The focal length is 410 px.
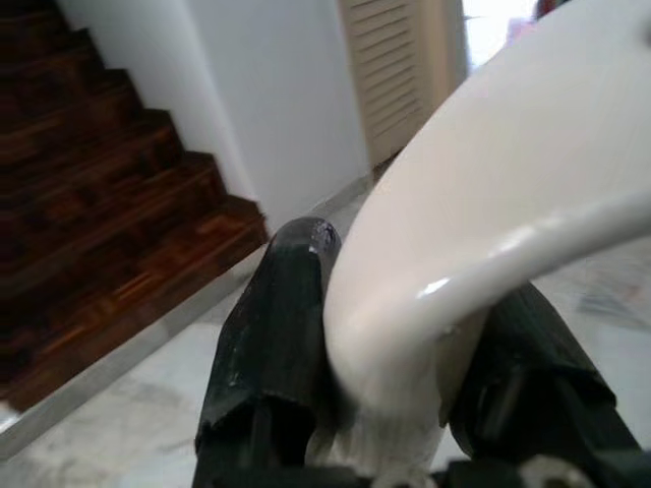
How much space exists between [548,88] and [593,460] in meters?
0.063

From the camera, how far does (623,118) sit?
63 mm

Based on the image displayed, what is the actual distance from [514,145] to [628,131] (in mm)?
16

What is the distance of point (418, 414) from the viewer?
0.067 metres

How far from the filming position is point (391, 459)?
0.068 m

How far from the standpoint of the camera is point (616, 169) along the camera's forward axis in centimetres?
6.2

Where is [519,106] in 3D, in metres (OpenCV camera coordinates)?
(0.033, -0.023, 0.070)

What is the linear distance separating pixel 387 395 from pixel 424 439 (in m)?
0.015

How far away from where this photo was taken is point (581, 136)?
64mm

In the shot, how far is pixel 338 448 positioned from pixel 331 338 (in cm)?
2.0

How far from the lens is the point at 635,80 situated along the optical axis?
62mm

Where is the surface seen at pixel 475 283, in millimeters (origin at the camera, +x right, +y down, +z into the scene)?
(23, 7, 64)

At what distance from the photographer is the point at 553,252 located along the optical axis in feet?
0.217

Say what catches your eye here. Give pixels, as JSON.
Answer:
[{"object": "dustpan handle", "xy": [478, 214]}]

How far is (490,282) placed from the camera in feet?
0.211
